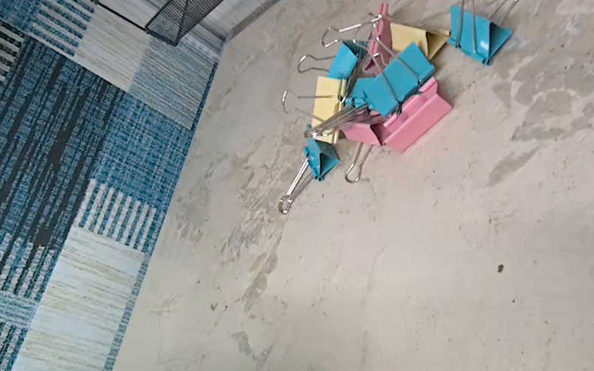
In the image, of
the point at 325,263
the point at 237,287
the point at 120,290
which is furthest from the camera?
the point at 120,290

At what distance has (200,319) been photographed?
0.544 meters

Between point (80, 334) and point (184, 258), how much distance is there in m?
0.225

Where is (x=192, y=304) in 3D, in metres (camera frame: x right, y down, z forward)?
(-0.115, 0.128, 0.576)

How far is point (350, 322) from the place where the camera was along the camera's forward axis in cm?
35.1

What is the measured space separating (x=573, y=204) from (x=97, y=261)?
68.9 cm

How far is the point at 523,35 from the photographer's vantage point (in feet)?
1.089

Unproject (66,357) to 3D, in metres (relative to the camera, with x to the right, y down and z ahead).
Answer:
(-0.322, 0.231, 0.732)

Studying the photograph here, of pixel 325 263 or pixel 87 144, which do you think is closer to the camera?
pixel 325 263

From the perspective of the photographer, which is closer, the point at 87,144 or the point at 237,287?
the point at 237,287

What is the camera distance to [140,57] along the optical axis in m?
0.862

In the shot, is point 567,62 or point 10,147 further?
point 10,147

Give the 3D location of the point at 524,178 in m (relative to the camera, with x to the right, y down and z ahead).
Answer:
(0.133, -0.003, 0.282)

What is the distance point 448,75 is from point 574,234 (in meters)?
0.170

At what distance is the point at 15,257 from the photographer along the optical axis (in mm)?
717

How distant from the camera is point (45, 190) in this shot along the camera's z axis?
0.753 meters

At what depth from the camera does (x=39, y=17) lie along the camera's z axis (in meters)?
0.787

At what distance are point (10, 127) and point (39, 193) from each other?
9.1 cm

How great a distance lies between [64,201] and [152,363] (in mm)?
289

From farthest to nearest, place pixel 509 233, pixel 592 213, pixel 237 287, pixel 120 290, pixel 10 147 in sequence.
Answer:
pixel 120 290
pixel 10 147
pixel 237 287
pixel 509 233
pixel 592 213

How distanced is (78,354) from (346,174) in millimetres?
525

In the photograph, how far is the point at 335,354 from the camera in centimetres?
35.0

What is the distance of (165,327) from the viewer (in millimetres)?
607
